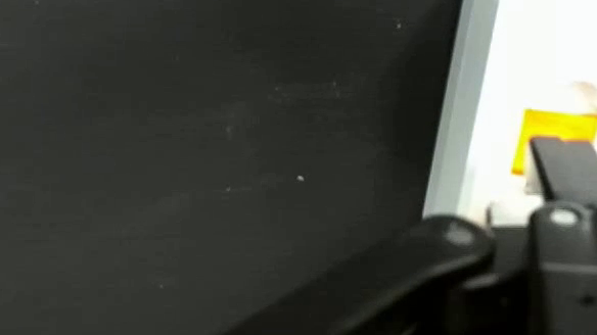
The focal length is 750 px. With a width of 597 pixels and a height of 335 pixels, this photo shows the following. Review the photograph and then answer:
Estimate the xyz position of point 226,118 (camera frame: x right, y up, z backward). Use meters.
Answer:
(-0.021, 0.015, -0.228)

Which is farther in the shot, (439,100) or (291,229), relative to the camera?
(291,229)

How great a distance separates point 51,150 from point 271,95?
0.065 meters

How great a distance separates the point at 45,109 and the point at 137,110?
2.5cm

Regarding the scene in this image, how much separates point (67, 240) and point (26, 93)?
0.159 feet

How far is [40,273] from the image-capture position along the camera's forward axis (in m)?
0.252

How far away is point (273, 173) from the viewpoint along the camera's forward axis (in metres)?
0.237

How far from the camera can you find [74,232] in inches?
9.66

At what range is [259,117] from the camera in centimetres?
22.8

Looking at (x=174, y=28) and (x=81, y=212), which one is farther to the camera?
(x=81, y=212)

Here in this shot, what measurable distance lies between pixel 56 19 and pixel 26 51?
0.013 metres

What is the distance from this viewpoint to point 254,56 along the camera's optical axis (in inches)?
8.63

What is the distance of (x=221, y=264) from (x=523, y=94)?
116 mm

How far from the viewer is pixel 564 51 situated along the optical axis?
0.591ft

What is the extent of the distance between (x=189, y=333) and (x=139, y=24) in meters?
0.107

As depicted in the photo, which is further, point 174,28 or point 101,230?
point 101,230

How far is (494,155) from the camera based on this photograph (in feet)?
0.636

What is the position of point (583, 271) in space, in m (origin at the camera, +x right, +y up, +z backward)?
(0.039, -0.015, -0.101)

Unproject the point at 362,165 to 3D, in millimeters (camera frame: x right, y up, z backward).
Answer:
(20, 1, -236)

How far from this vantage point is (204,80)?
223 millimetres

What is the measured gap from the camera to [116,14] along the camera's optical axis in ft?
0.702
